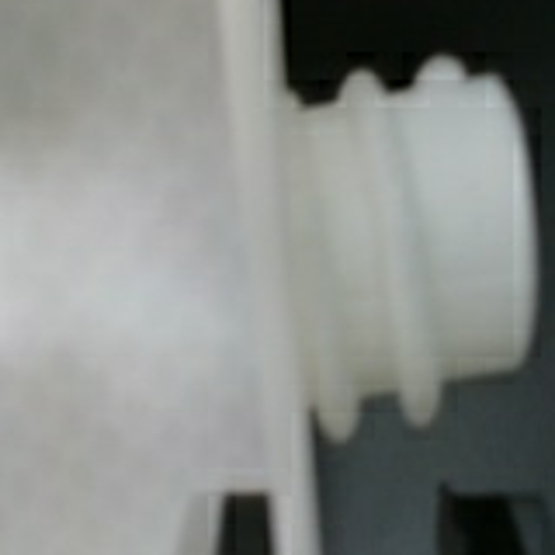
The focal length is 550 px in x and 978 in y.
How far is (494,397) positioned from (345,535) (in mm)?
34

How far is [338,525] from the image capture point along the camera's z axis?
0.373 ft

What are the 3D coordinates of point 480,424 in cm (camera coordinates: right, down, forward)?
(4.1, 1.7, 10.8)

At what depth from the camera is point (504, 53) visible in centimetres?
9.2

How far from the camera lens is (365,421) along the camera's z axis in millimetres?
109

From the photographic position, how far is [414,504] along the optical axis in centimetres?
11.2

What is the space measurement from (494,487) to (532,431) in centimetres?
1.0

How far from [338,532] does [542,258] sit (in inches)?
2.01

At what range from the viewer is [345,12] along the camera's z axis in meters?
0.091

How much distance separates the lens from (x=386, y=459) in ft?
0.362

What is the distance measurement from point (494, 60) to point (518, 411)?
0.041 meters

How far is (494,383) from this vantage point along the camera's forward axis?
0.106m

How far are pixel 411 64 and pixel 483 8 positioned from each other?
0.044ft

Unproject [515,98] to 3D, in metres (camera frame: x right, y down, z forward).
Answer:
(0.042, -0.018, 0.093)

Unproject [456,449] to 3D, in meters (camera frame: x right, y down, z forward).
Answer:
(0.036, 0.020, 0.109)

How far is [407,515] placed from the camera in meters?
0.113

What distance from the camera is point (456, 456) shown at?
109mm
